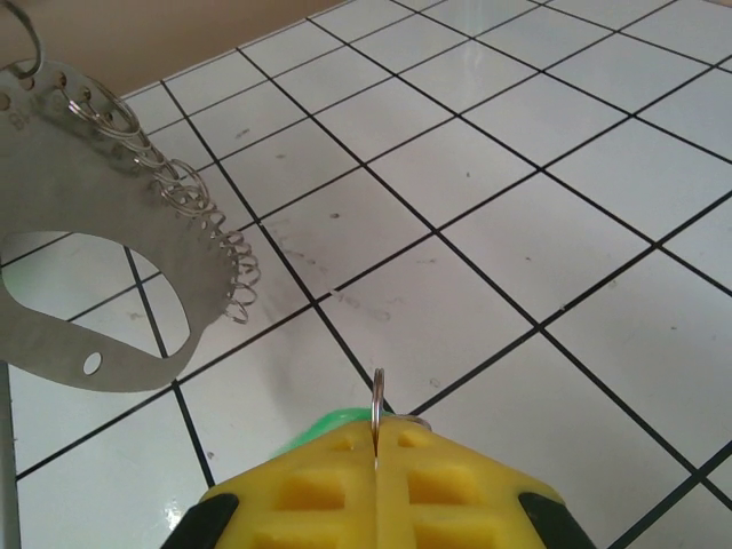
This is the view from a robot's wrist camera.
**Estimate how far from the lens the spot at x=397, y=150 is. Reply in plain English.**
Looks like 38.4 cm.

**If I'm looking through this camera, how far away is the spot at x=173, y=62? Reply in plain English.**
The camera is 55.9 cm from the spot at x=173, y=62.

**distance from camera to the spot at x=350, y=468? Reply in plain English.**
Depth: 7.1 cm.

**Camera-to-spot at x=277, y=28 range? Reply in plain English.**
Estimated at 57.7 cm.

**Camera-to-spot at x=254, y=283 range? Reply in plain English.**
31.8 cm from the camera.

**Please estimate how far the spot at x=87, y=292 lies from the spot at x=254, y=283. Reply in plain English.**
The distance is about 13.5 cm.

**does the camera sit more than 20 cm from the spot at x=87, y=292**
yes

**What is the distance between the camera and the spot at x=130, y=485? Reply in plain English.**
That's 24.4 cm.

